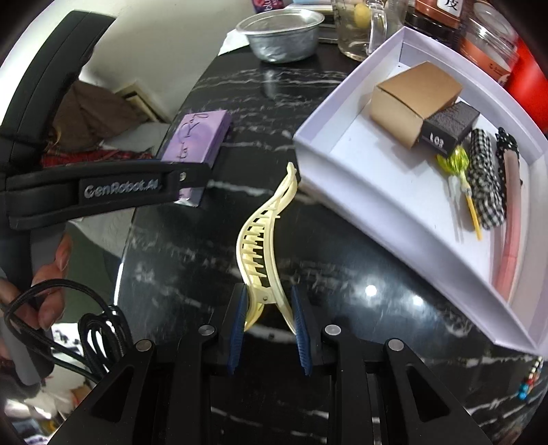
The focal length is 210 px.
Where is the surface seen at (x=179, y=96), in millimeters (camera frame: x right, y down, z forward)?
(-297, -453, 543)

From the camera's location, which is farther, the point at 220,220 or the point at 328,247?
the point at 220,220

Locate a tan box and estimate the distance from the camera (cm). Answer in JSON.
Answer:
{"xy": [413, 103], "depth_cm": 9.7}

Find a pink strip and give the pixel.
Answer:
(510, 236)

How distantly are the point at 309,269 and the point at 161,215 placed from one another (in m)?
0.133

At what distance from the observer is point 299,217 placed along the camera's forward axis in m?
0.142

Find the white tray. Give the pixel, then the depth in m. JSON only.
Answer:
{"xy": [346, 185], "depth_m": 0.097}

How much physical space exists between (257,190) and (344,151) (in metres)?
0.072

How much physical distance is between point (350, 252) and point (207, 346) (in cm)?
10.2

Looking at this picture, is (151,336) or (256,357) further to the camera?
(151,336)

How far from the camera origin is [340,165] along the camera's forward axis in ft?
0.277

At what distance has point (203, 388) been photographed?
47mm

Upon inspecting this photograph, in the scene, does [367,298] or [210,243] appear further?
[210,243]

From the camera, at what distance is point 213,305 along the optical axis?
0.464ft

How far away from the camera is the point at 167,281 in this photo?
154 millimetres

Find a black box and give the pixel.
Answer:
(449, 125)

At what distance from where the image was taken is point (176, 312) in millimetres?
147

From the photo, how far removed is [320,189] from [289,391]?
0.452 ft

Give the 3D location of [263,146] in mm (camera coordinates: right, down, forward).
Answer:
(-5, -71, 162)

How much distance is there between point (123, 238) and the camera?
0.526m

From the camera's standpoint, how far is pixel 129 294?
161mm

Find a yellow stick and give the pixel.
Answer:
(461, 171)

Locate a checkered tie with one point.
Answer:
[485,185]
